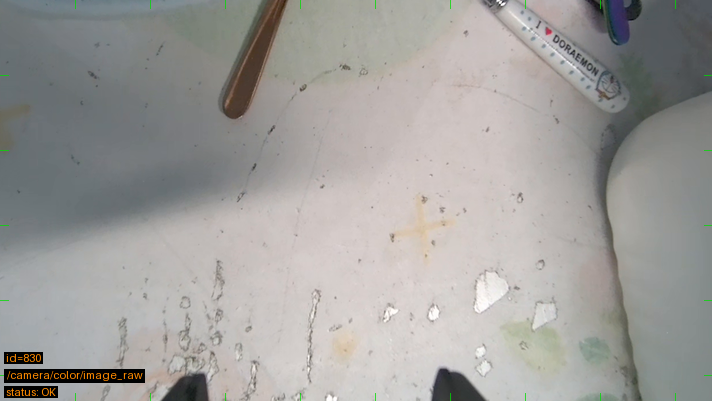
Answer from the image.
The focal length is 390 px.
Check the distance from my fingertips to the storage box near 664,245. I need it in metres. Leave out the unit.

0.167

